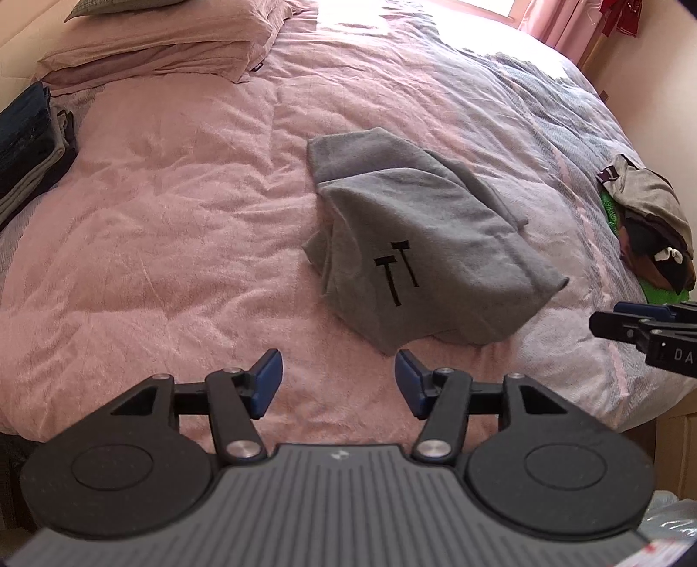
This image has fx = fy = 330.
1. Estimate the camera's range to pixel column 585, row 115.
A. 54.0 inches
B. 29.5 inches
B
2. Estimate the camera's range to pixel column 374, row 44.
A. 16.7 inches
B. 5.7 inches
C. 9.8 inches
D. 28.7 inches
D
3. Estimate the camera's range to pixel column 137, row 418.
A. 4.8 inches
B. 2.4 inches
B
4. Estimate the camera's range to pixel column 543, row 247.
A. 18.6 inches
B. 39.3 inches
A
